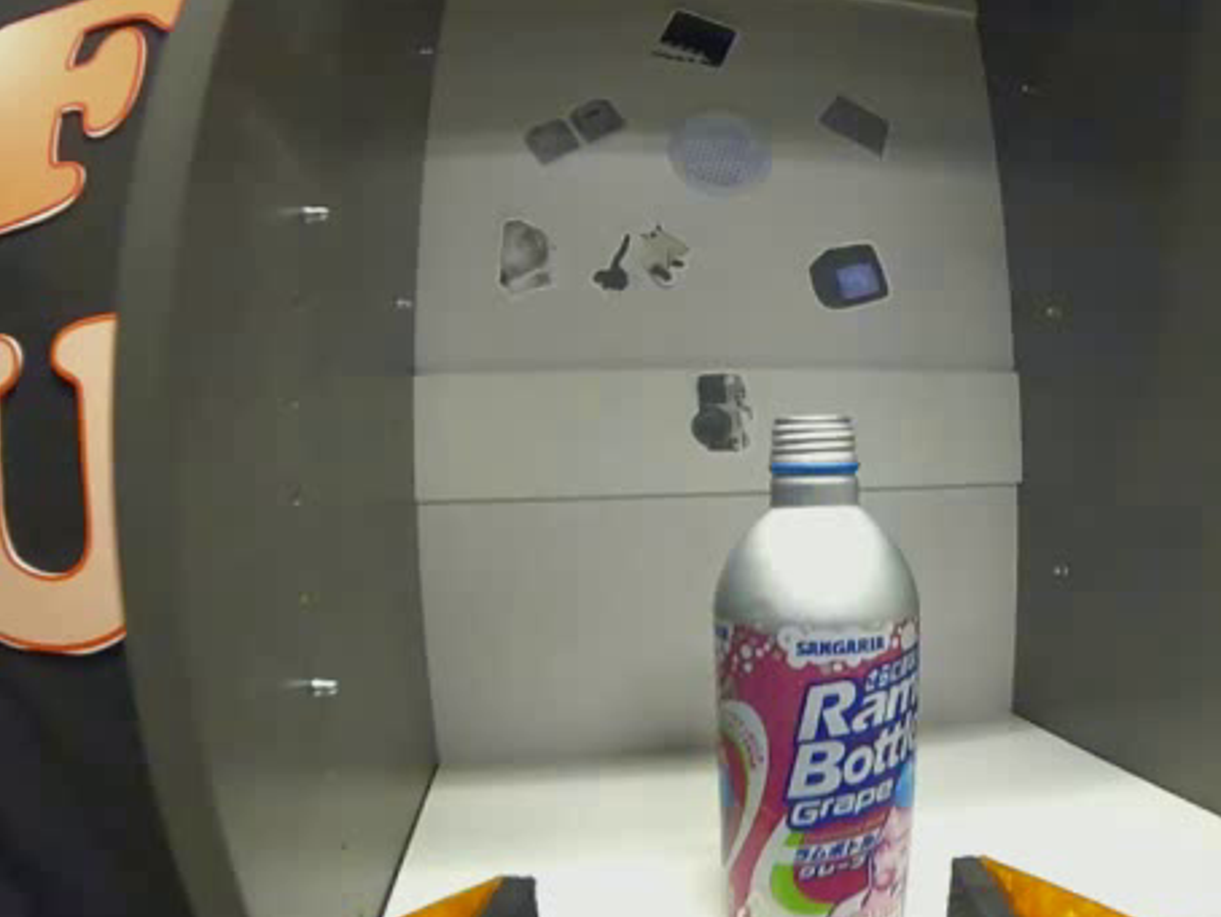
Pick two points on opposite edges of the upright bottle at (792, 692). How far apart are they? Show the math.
Real span ~ 6.0 cm
Opposite edges: (714, 692), (918, 692)
Span in pixels = 918 - 714 = 204 px
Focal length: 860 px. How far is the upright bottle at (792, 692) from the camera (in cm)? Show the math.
Distance from the camera = focal length * real span / span in pixels = 860 * 6.0 / 204 = 25.3 cm
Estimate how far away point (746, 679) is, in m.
0.240
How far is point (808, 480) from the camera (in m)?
0.248
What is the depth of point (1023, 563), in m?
0.485
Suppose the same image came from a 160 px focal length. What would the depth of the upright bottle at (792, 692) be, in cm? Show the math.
Distance from the camera = focal length * real span / span in pixels = 160 * 6.0 / 204 = 4.7 cm
